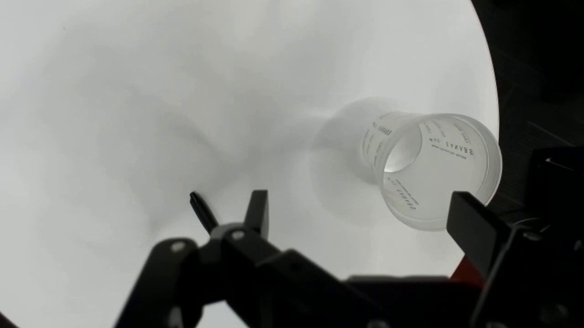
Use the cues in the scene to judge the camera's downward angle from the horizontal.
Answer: Approximately 73 degrees
